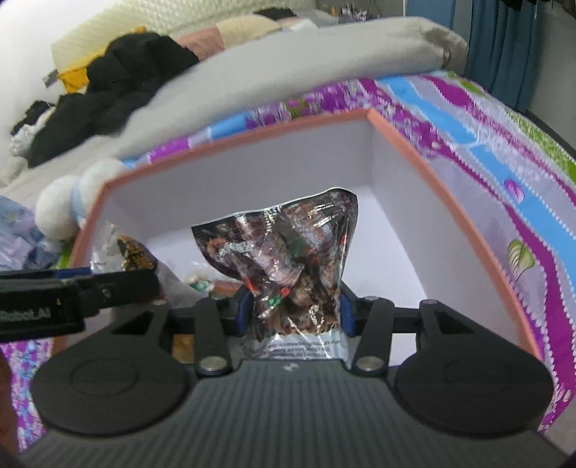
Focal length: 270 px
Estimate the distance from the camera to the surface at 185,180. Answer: approximately 0.294m
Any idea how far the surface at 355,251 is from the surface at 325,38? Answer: approximately 0.633m
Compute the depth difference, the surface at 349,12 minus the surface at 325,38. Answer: approximately 0.814m
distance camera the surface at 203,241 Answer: approximately 0.140m
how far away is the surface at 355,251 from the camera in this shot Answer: approximately 0.287m
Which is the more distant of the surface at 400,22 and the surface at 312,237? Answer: the surface at 400,22
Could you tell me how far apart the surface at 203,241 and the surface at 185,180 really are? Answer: approximately 0.184m
